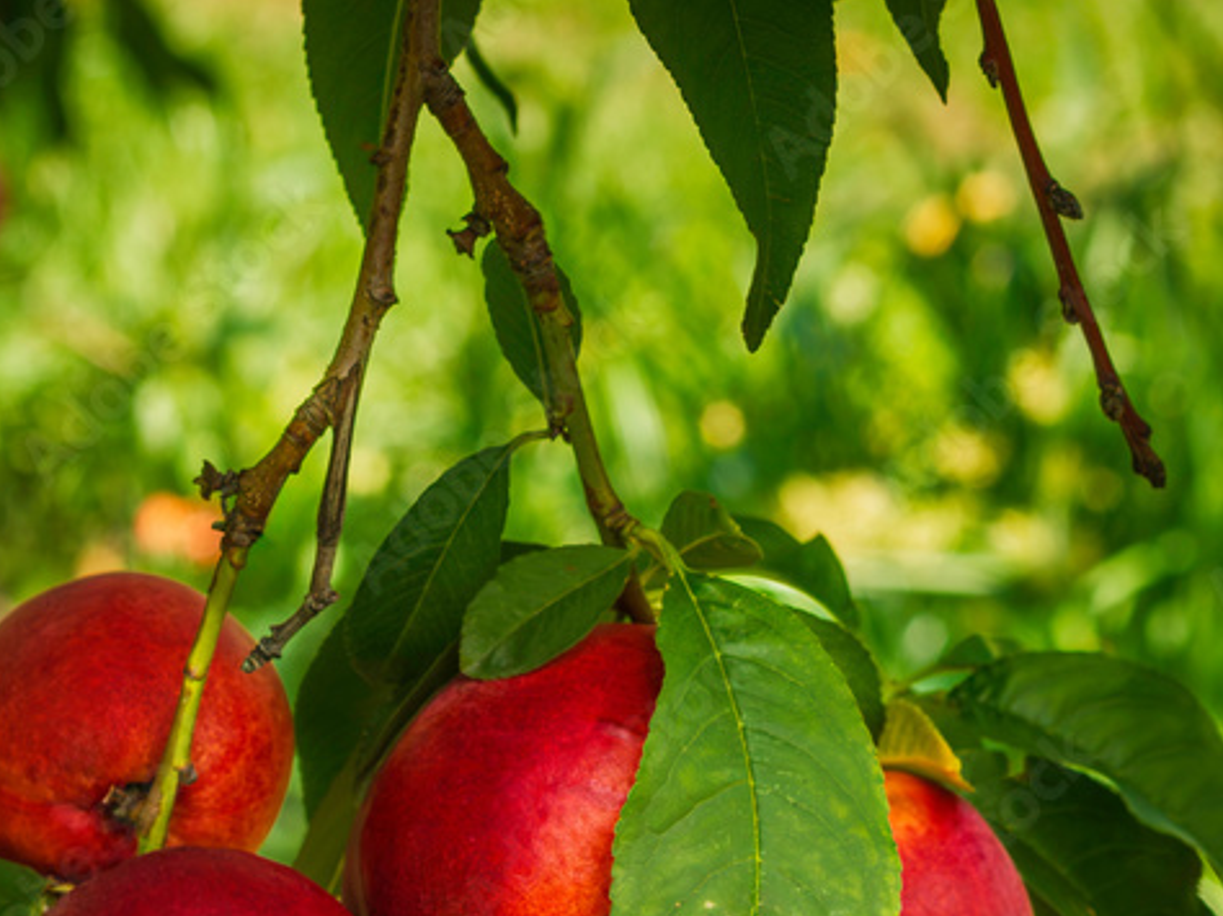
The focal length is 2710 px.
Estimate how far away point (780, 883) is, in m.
0.39
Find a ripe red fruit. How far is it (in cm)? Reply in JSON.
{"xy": [512, 868], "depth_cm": 41.6}
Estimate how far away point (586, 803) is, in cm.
42.0
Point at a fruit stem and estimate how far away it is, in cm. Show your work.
Location: (189, 700)
Opposite edges: (145, 852), (233, 545)
Apparent size = sqrt((233 - 145)^2 + (852 - 545)^2) = 319 px
Real size ≈ 5.1 cm
Distance from the camera = focal length * real size / apparent size = 2710 * 5.1 / 319 = 43.3 cm
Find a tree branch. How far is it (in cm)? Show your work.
Location: (543, 298)
Opposite edges: (434, 60), (651, 623)
Apparent size = sqrt((651 - 434)^2 + (623 - 60)^2) = 603 px
Real size ≈ 9.8 cm
Distance from the camera = focal length * real size / apparent size = 2710 * 9.8 / 603 = 44.0 cm
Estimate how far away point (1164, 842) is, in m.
0.46
